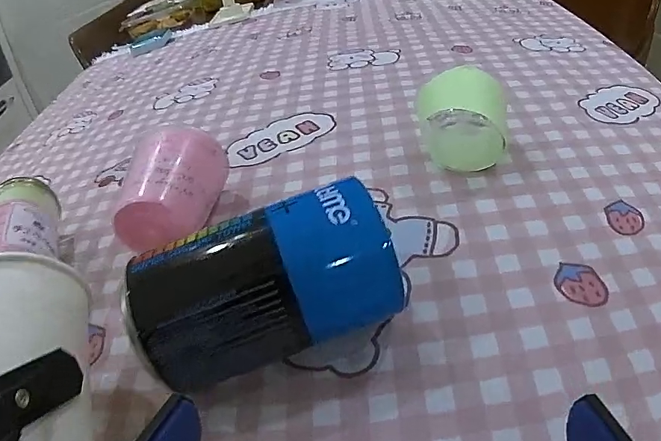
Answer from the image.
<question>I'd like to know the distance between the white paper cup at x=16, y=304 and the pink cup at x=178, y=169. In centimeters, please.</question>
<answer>13.8 centimetres</answer>
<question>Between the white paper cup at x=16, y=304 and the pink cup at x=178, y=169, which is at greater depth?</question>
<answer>The pink cup</answer>
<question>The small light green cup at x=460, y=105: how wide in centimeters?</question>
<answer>5.5 centimetres</answer>
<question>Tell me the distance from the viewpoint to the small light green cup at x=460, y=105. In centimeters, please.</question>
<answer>26.4 centimetres</answer>
